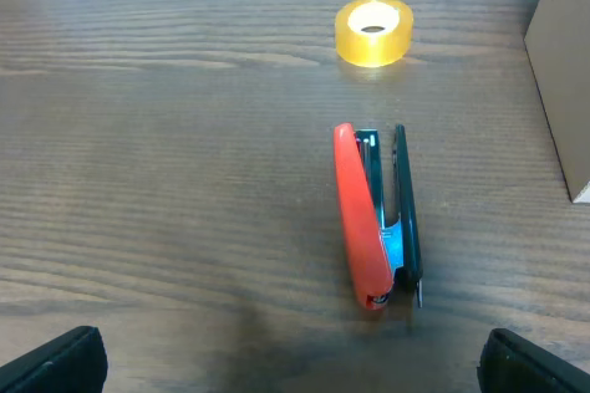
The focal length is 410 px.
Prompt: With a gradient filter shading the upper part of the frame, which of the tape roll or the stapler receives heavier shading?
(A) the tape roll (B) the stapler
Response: A

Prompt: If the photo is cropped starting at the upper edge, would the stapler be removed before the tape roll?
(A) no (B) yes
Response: A

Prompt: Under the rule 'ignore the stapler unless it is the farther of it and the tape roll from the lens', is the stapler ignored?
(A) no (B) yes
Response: B

